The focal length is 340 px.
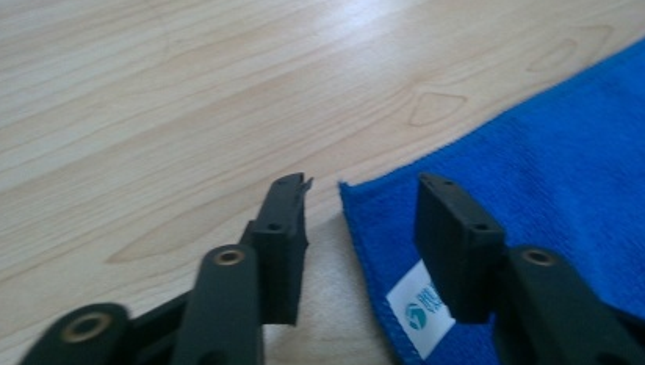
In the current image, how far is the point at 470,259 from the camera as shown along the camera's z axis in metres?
0.068

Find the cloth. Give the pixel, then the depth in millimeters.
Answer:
(559, 168), 132 millimeters

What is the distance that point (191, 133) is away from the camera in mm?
142

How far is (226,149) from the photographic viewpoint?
0.455 ft

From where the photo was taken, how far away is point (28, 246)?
0.392 feet

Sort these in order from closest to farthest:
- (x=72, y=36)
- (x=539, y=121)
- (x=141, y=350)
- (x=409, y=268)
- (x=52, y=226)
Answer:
(x=141, y=350), (x=409, y=268), (x=52, y=226), (x=539, y=121), (x=72, y=36)

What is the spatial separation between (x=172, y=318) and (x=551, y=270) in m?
0.072

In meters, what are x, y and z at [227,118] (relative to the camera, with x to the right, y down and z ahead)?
(-0.041, -0.028, 0.146)

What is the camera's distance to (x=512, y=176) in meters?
0.118

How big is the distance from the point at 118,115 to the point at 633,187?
8.33 inches

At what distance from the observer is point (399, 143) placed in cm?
14.1

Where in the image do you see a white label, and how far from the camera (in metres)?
(420, 312), 0.094 metres

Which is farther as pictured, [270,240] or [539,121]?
[539,121]

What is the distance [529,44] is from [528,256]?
0.148 m

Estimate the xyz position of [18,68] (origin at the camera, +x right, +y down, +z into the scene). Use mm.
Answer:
(-142, -53, 157)

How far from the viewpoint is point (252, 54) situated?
0.536 ft

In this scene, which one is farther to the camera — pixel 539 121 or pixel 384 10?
pixel 384 10

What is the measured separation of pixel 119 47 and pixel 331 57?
0.103 meters

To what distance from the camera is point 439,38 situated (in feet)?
0.557
